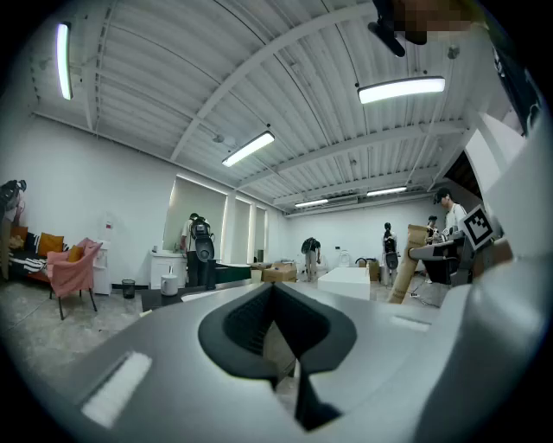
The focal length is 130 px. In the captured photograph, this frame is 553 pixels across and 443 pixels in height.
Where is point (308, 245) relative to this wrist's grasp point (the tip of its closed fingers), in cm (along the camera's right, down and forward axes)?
(102.6, 74.4, 386.4)

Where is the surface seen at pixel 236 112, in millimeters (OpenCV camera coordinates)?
(-588, -1627, 1610)

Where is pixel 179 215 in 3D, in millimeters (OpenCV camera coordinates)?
(-2213, -93, 2620)

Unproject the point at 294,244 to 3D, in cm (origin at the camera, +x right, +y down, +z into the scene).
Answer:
(85.9, 110.2, 574.4)

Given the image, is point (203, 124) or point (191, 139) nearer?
point (203, 124)

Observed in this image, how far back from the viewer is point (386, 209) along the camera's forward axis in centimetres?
391.4

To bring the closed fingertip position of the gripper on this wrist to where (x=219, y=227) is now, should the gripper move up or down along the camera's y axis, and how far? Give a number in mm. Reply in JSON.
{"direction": "down", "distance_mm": 176}

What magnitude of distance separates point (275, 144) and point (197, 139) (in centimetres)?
152.0

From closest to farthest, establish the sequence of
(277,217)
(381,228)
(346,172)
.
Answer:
1. (346,172)
2. (381,228)
3. (277,217)

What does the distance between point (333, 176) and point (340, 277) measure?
2.624 m

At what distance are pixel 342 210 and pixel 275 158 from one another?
356.7 centimetres

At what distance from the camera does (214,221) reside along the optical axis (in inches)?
134.50

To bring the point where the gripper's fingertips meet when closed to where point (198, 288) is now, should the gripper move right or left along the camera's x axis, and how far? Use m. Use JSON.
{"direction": "left", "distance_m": 0.498}

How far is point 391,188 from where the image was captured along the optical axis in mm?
2863

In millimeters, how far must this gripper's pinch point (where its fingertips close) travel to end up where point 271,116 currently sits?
2299

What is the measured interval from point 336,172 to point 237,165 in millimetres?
2554

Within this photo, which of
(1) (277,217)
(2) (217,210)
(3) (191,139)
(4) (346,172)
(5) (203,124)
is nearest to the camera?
(5) (203,124)

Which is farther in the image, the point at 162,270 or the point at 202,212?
the point at 202,212

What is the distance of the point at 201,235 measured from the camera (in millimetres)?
2011

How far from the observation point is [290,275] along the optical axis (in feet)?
10.838

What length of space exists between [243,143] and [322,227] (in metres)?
4.308

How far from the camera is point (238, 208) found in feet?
13.727

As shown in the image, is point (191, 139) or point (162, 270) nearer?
point (162, 270)

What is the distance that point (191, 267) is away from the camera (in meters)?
2.085

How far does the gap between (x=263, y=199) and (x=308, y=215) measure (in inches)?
85.02

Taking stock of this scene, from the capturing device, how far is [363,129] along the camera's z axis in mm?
1724

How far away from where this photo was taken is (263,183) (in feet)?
12.853
